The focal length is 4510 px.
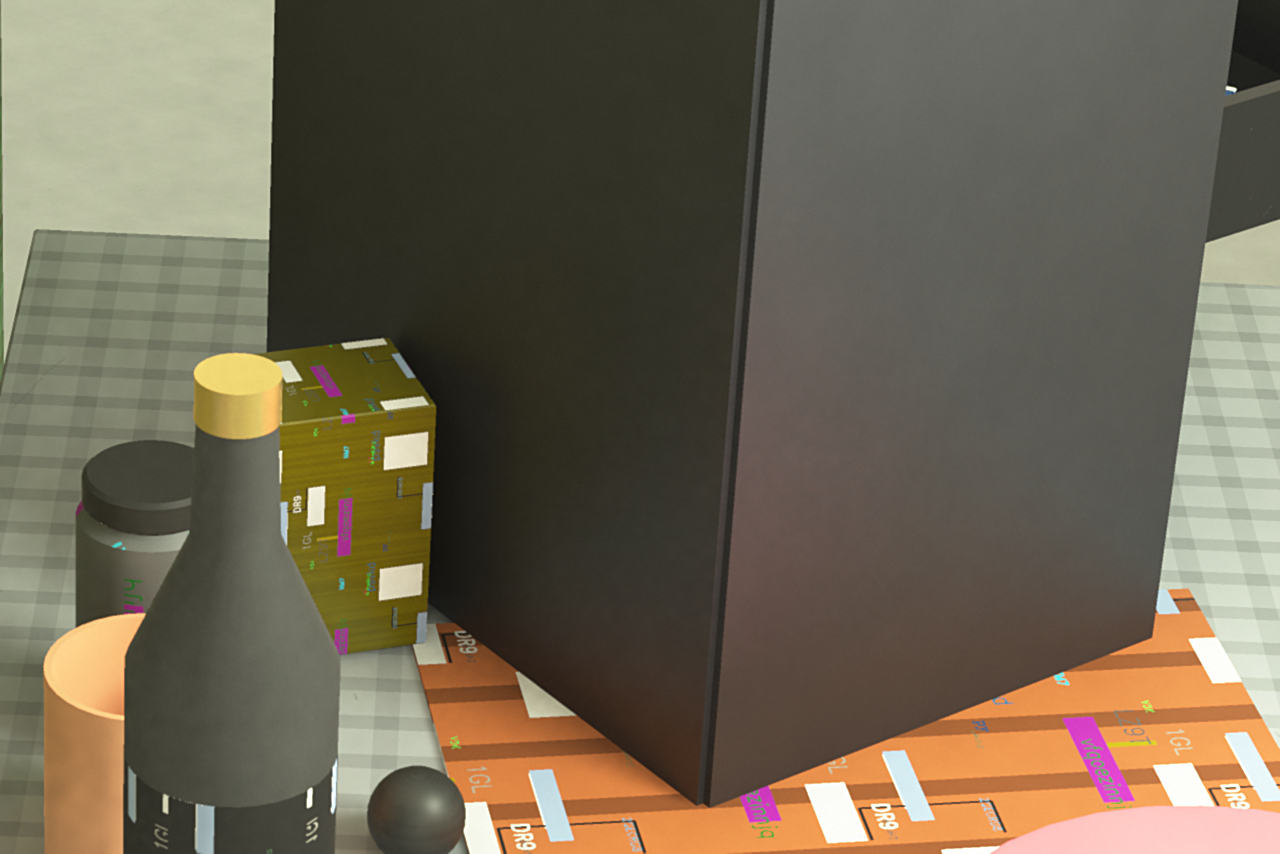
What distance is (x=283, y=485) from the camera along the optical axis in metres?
1.889

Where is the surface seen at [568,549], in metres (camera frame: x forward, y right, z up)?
(1.882, -0.030, -0.051)

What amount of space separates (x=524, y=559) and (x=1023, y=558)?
21.2 cm

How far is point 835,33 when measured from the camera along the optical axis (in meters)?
1.709

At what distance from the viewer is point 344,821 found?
183.4cm

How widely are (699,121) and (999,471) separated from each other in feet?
0.779

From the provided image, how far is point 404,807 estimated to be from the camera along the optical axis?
178.7cm

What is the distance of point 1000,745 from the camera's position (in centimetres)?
191.0

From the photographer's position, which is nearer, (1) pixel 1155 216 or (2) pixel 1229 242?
(1) pixel 1155 216

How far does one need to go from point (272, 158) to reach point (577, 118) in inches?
9.41

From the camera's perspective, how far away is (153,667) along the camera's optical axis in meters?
1.561

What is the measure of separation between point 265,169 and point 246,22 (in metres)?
0.313

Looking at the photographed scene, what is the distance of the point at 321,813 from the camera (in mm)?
1595

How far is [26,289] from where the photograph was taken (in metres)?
2.228

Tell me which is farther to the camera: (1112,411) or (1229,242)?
(1229,242)

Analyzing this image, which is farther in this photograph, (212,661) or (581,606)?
(581,606)

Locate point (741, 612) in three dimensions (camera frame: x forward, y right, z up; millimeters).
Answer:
(1815, 41, -75)
